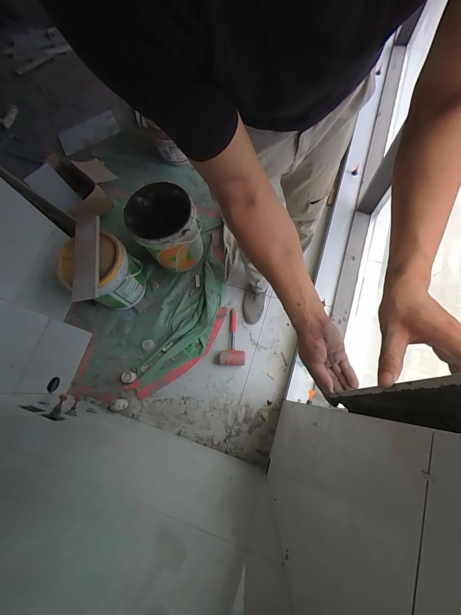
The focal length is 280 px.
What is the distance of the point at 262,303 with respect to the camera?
143.9 cm

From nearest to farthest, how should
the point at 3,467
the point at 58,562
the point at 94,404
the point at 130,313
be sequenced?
the point at 3,467 < the point at 58,562 < the point at 94,404 < the point at 130,313

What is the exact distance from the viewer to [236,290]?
4.997 ft

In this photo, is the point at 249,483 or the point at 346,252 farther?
the point at 346,252

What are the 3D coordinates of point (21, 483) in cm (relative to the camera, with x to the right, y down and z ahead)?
(-69.7, 58.7, 92.5)

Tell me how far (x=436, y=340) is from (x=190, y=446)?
4.095ft

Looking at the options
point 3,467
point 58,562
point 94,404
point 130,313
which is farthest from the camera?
point 130,313

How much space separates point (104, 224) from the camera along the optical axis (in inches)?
61.45

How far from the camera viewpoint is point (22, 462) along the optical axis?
915 mm

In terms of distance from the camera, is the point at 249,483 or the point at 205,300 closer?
the point at 249,483

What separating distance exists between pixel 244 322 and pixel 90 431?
83.9cm

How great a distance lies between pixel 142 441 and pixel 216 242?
109.4cm

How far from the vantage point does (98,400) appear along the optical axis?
1.382 metres

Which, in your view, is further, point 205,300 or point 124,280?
point 205,300

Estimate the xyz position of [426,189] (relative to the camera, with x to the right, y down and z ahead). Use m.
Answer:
(0.260, -0.157, 0.367)

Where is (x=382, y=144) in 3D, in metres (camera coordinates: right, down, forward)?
(0.919, -0.985, 1.682)

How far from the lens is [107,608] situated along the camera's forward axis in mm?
1043

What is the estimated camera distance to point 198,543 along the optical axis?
1.165 m

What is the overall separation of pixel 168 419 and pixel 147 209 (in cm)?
106.0

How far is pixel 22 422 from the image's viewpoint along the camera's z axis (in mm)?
882

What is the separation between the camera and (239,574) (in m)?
1.075

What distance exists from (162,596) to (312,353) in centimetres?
127.0

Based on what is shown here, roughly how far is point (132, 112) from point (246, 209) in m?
2.283
